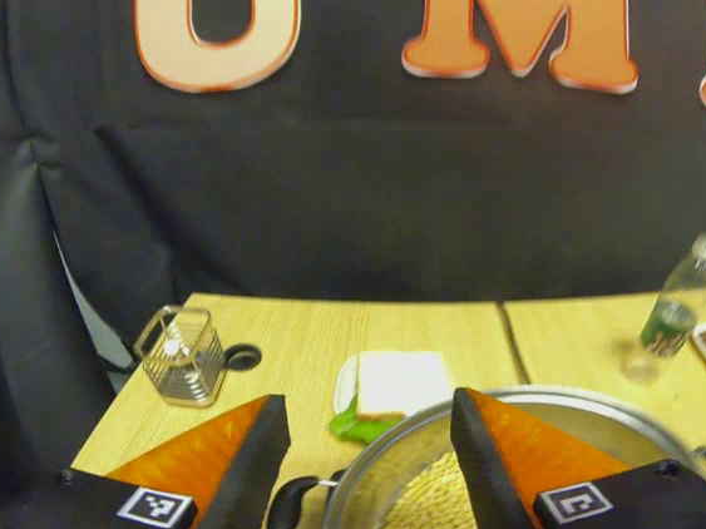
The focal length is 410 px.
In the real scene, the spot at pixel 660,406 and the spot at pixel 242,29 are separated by 809 millimetres, point to point.
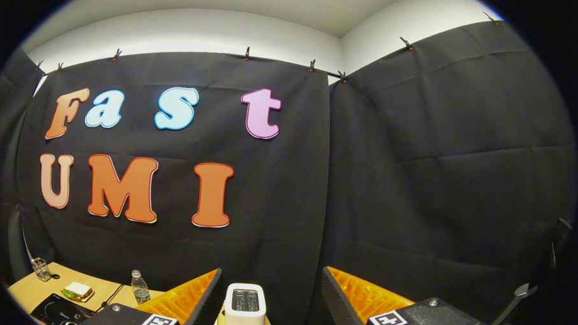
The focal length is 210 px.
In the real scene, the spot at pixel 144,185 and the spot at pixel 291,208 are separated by 552 millimetres, point to point.
